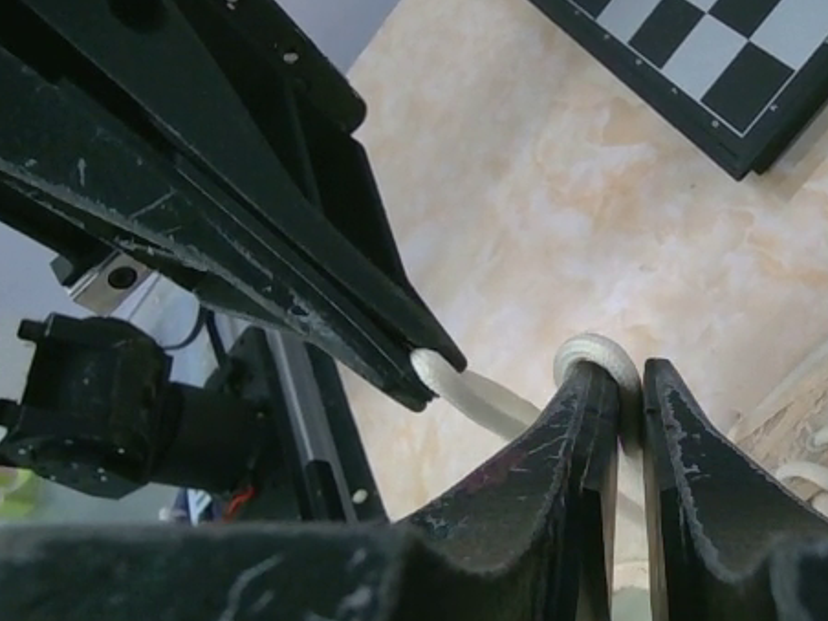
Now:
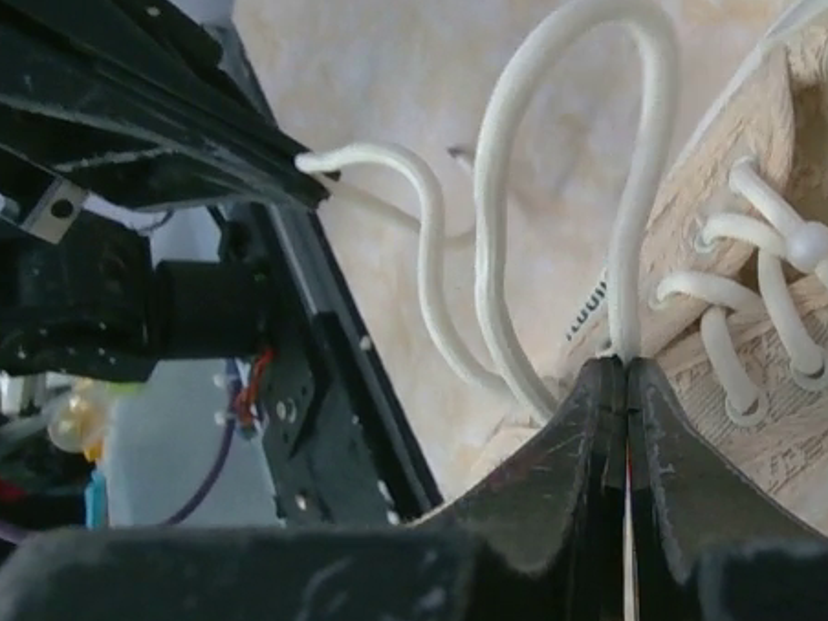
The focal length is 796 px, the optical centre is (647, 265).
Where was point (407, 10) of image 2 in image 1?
[484, 208]
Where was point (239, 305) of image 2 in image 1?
[236, 440]
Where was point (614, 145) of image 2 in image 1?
[681, 361]
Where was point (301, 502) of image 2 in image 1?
out of view
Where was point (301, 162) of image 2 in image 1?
moved
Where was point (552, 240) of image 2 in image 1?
hidden
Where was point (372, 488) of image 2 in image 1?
out of view
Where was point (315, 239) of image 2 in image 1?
[324, 385]
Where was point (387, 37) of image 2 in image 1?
[456, 225]
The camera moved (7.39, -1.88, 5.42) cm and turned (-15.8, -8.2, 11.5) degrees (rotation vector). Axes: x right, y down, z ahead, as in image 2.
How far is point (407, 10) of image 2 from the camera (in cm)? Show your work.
Match in image 1: (484, 208)
Lens distortion: small
Without the rotation = (484, 208) rotated by (15.8, 8.2, -11.5) degrees = (564, 6)
Shift in x = 564 - 407 = 157 px
Pixels from centre = 564 - 647 = -83 px
Depth = (focal length * move right - pixels from centre * move ahead) / shift = (796 * 7.39 - (-83) * 5.42) / 157 = (5882.44 - (-449.86)) / 157 = 6332.3 / 157 = 40.3 cm
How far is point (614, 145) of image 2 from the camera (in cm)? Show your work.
Match in image 1: (681, 361)
Lens distortion: small
Without the rotation = (681, 361) rotated by (15.8, 8.2, -11.5) degrees = (794, 120)
Shift in x = 794 - 614 = 180 px
Pixels from centre = 794 - 647 = 147 px
Depth = (focal length * move right - pixels from centre * move ahead) / shift = (796 * 7.39 - 147 * 5.42) / 180 = (5882.44 - 796.74) / 180 = 5085.7 / 180 = 28.3 cm
